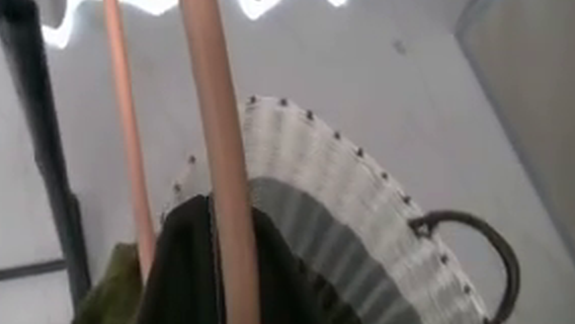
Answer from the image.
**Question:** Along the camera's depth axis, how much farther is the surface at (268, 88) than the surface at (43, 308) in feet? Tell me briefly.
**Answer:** My estimate is 1.0 ft.

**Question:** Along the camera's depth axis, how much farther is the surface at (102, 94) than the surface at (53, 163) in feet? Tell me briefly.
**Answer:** My estimate is 2.1 ft.

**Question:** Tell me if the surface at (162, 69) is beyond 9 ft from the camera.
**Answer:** No.

